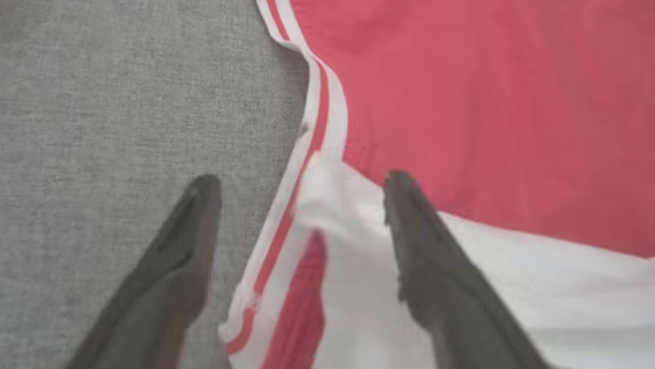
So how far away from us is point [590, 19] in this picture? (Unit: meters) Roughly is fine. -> roughly 0.24 meters
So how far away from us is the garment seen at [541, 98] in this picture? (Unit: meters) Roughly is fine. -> roughly 0.19 meters
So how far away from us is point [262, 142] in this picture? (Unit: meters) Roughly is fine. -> roughly 0.16 meters
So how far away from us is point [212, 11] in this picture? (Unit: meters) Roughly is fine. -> roughly 0.17 meters
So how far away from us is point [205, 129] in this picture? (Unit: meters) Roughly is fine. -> roughly 0.15 meters
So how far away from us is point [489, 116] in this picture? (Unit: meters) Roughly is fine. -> roughly 0.18 meters
